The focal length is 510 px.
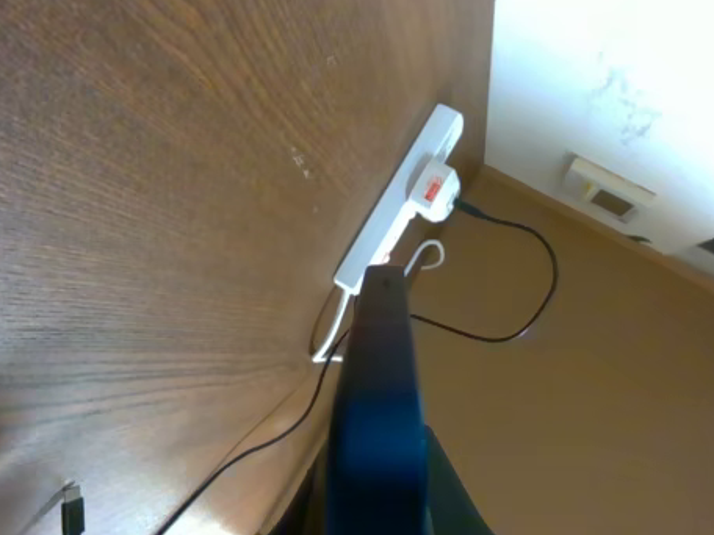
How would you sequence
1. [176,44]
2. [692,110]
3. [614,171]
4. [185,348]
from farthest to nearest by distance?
[614,171] > [692,110] > [185,348] > [176,44]

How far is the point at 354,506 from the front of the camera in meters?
0.071

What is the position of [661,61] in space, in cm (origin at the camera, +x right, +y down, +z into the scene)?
(26.5, -17.9, 42.5)

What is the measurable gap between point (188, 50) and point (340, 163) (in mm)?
178

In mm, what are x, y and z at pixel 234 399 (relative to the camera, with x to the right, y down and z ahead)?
(-100, 109, 423)

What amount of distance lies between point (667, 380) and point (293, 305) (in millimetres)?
710

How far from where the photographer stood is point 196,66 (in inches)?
7.86

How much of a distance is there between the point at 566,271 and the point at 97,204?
82.9 cm

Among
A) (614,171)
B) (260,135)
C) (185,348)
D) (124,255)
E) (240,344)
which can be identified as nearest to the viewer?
(124,255)

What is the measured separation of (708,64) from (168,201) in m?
0.429

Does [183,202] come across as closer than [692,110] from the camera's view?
Yes

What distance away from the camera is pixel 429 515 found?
0.203ft

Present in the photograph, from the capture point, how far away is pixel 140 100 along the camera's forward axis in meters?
0.186

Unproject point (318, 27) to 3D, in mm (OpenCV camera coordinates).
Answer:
(-19, -119, 254)

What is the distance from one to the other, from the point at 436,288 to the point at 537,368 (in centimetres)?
22.6

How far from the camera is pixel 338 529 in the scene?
0.226 ft

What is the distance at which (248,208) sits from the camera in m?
0.287

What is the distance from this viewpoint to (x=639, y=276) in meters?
0.852

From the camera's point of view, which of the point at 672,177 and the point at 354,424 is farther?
the point at 672,177

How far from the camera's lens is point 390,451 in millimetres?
75

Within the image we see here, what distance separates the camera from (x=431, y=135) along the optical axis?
485 mm

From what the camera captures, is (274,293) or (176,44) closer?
(176,44)

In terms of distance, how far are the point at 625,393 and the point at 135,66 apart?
0.886m
